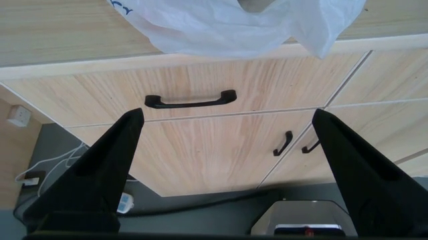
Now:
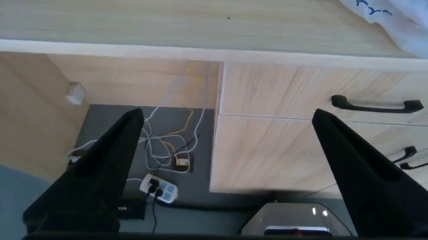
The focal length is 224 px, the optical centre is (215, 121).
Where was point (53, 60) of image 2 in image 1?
out of view
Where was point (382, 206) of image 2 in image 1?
on the gripper
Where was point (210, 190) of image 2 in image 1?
[160, 195]
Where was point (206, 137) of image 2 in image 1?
hidden
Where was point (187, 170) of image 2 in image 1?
hidden
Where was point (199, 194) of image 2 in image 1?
[153, 200]
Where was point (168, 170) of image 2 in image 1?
hidden
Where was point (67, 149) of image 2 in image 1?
[15, 172]
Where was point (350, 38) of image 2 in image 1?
[113, 40]
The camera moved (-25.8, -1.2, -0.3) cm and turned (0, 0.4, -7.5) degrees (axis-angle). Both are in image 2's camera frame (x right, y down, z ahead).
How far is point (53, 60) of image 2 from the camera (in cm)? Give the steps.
In image 1: out of view, so can't triangulate
Depth ≈ 90.0 cm
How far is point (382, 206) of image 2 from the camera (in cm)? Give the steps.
In image 1: it moves with the camera, so can't triangulate
Depth ≈ 7.7 cm
